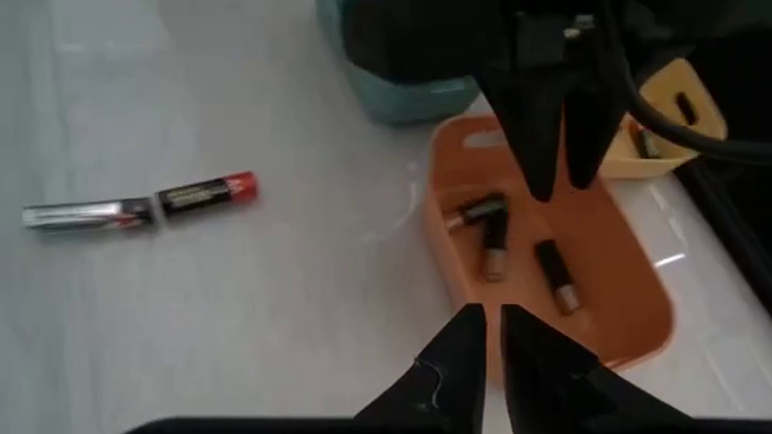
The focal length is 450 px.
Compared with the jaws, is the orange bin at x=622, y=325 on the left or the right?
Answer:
Right
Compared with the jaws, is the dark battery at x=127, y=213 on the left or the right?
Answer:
Left
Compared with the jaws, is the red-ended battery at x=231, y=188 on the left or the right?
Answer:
Left
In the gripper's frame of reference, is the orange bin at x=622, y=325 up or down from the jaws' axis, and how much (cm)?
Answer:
7.5 centimeters down
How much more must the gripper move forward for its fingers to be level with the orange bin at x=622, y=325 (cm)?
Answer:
12.4 centimeters
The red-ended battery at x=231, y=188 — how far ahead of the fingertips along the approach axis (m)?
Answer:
0.139 meters
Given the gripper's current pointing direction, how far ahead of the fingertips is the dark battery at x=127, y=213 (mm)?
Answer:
112 millimeters
